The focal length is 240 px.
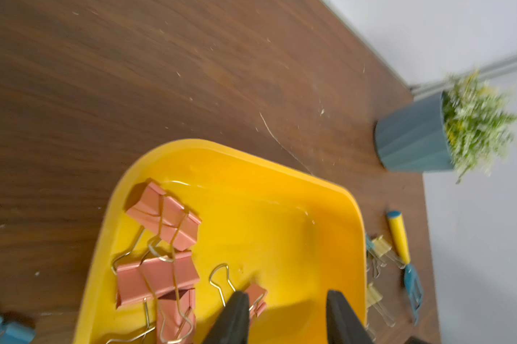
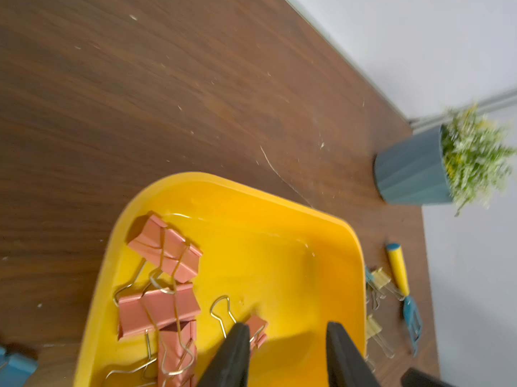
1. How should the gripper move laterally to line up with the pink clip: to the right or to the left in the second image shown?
Left
